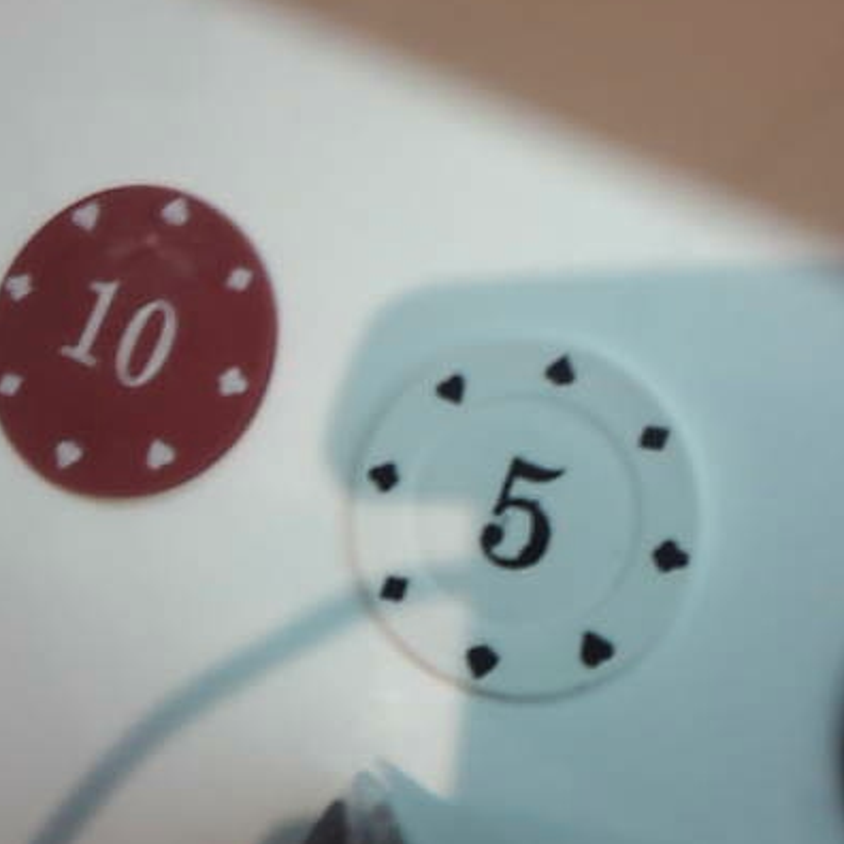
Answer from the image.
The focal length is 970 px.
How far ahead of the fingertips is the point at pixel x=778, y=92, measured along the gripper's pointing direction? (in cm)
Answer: 4.8 centimeters
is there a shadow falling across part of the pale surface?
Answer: yes, a bluish one
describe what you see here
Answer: two round poker chips lie on a pale, whitish surface, one dark red and one pale with black markings. a bluish shadow falls over the right side, with a thin curved strip of shadow reaching to the lower left. there's a brown area in the top right corner, and the picture is a bit blurry.
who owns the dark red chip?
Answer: can't tell from the photo
